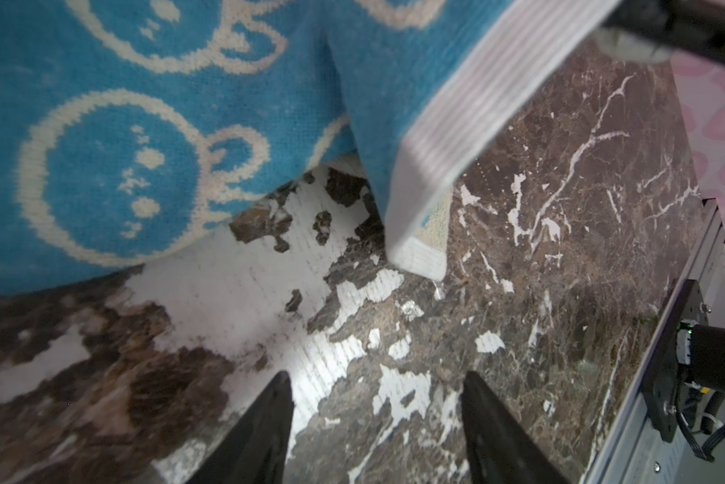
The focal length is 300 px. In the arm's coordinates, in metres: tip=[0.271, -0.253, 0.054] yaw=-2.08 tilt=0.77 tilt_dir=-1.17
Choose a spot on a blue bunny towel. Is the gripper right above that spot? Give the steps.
Blue bunny towel: at (166, 79)
Going straight down, the gripper lands at: (318, 350)
Offset right in the picture ≈ -0.060 m
Offset up in the picture ≈ 0.091 m
Picture right, in the arm's axes = (cos(yaw), sin(yaw)) = (cos(-2.08), sin(-2.08)) = (-0.487, -0.873)
Picture up, in the arm's axes = (-sin(yaw), cos(yaw)) = (0.873, -0.487)
Move = offset right × picture right + offset up × picture up = -0.060 × (-0.487, -0.873) + 0.091 × (0.873, -0.487) = (0.109, 0.008) m
Target = tip + move = (0.271, -0.253) + (0.109, 0.008) = (0.380, -0.245) m
Distance to move = √(0.109² + 0.008²) = 0.109 m
Lined up (within 0.02 m)? 0.109 ≥ 0.02, so no
